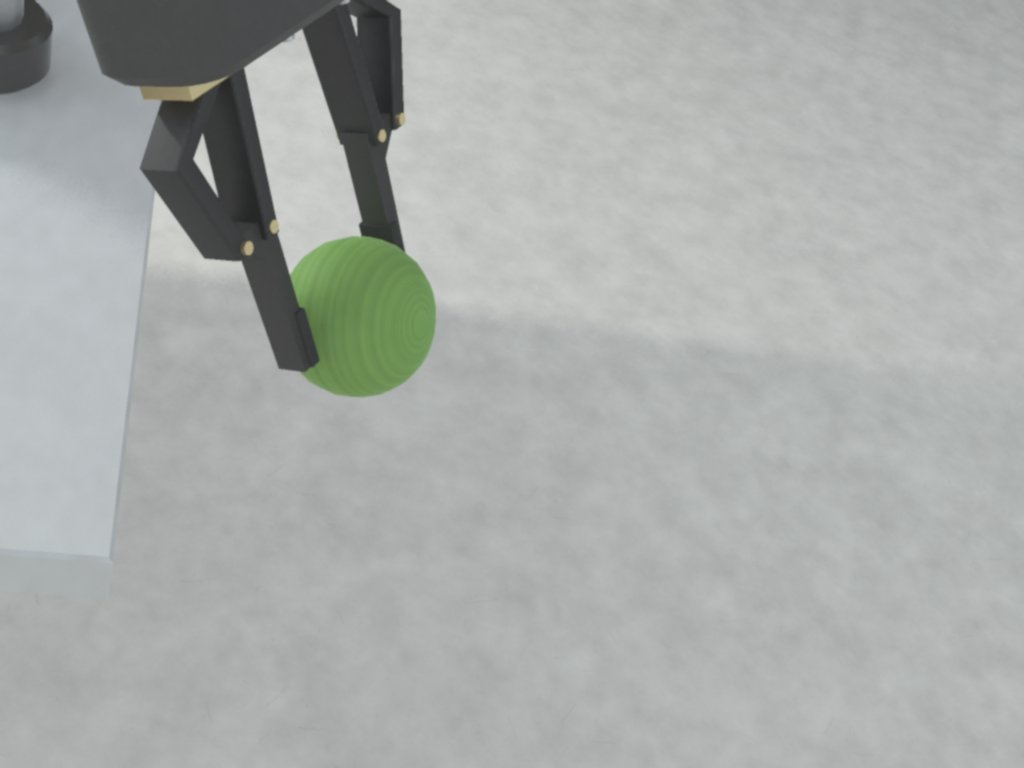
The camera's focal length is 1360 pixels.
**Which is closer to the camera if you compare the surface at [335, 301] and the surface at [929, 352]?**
the surface at [335, 301]

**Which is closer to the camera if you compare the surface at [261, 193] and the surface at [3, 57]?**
the surface at [261, 193]

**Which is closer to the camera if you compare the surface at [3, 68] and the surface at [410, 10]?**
the surface at [3, 68]

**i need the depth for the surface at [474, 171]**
about 2149 millimeters

